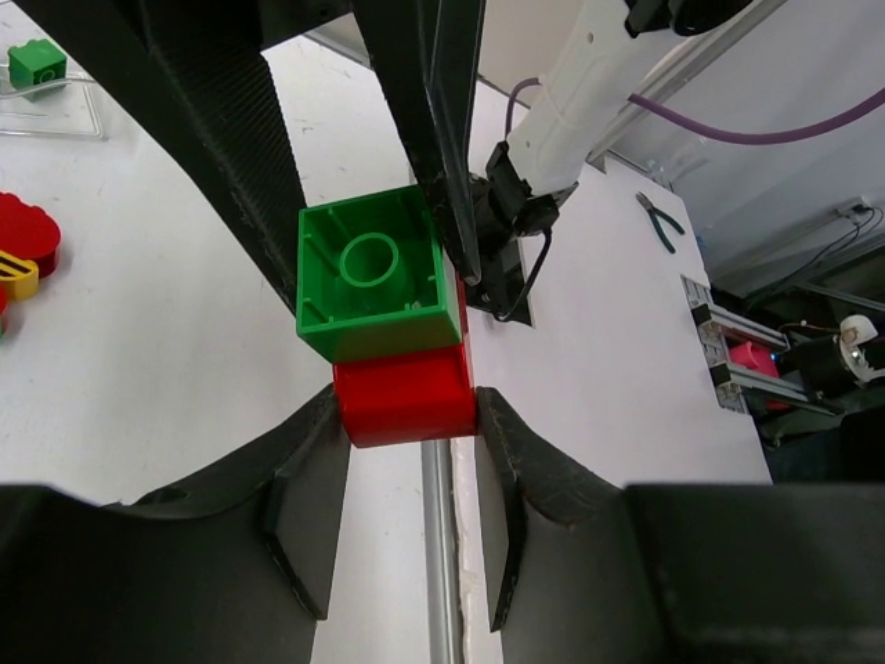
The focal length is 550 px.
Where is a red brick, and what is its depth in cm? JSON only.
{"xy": [405, 397], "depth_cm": 12.6}
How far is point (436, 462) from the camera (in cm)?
49.5
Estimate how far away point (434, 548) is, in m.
0.459
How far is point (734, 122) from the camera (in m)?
0.967
